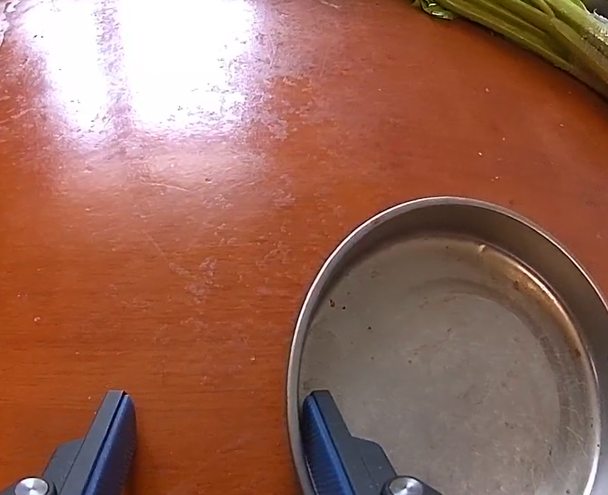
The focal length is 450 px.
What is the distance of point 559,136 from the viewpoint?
23.9cm

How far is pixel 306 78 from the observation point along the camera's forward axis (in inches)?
8.30

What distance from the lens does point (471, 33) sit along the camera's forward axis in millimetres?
281

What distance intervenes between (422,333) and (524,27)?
268mm

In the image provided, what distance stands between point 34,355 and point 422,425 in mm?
125

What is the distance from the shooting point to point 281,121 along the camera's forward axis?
19.1 cm

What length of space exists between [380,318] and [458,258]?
42 millimetres

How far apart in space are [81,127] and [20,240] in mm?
59

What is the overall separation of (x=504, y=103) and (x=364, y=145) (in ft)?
0.37

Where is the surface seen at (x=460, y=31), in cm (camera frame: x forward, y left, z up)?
(27.8, -11.5, 15.0)

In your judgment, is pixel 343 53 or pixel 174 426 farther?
pixel 343 53

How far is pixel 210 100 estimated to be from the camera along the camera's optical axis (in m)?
0.19

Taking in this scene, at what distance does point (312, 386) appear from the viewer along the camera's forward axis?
13.1 centimetres

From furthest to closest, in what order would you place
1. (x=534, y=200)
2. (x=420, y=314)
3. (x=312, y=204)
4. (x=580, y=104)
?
(x=580, y=104) > (x=534, y=200) > (x=312, y=204) > (x=420, y=314)

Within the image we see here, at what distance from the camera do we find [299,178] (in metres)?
0.18

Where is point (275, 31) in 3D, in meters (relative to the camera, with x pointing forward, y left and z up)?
(0.229, 0.012, 0.119)

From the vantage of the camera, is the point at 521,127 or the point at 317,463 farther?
the point at 521,127

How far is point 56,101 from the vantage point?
0.18 metres

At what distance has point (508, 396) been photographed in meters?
0.14

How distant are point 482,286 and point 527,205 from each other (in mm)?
67

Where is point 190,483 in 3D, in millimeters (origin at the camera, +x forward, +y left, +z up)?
(112, 30, -67)

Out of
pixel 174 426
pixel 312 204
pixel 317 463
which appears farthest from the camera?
pixel 312 204
